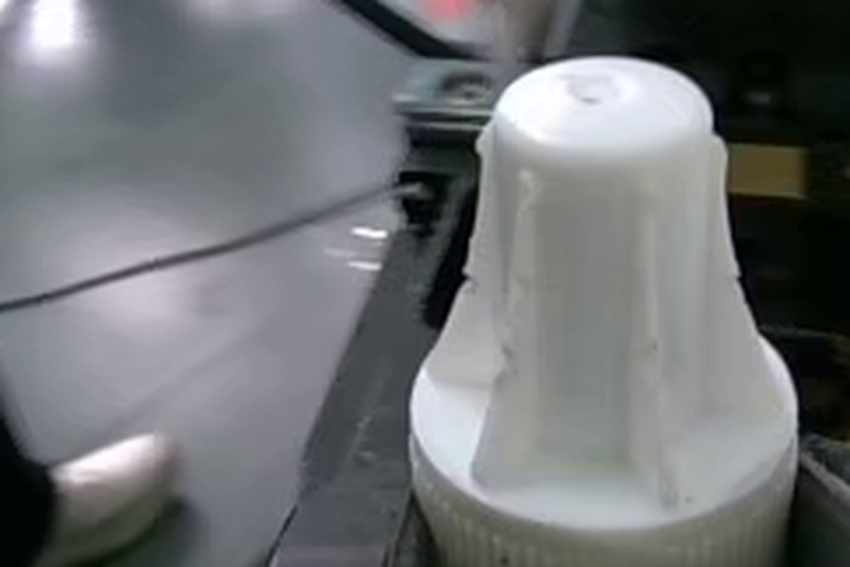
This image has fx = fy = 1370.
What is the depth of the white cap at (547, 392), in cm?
9.1
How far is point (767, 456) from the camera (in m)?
0.086
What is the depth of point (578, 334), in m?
0.083
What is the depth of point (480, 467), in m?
0.086
